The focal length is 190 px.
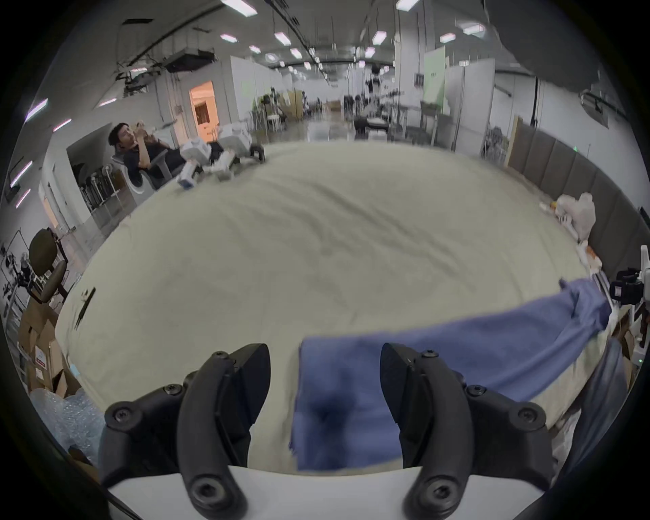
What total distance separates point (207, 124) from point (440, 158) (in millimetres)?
7513

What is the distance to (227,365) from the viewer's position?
0.069 m

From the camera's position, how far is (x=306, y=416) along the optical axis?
0.426ft

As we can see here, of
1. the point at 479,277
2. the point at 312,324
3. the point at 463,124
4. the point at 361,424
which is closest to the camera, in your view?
the point at 361,424

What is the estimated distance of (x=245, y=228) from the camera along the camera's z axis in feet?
1.077

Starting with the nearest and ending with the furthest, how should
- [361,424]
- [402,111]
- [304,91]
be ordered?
[361,424], [402,111], [304,91]

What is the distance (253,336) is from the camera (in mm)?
187

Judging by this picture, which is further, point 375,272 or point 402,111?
point 402,111

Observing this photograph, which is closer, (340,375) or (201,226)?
(340,375)

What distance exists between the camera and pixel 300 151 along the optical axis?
0.701 m

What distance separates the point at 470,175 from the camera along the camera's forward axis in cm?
54.7

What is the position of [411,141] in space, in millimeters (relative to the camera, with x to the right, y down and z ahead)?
(1689, -2326, 3047)

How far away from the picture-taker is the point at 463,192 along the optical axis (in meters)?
0.429

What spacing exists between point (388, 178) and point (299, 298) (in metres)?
0.407

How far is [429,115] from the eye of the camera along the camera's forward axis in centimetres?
277.0

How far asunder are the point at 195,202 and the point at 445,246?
0.596m

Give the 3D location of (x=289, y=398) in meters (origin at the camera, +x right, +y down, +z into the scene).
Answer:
(-0.032, 0.125, 0.142)

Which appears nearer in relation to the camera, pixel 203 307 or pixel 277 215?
pixel 203 307

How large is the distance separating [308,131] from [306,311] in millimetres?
4970

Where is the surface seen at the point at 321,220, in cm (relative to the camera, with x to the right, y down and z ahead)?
(-0.7, -7.1, 33.2)

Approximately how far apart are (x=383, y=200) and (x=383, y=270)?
7.78 inches

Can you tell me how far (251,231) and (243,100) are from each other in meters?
7.132

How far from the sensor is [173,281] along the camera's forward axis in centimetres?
24.2
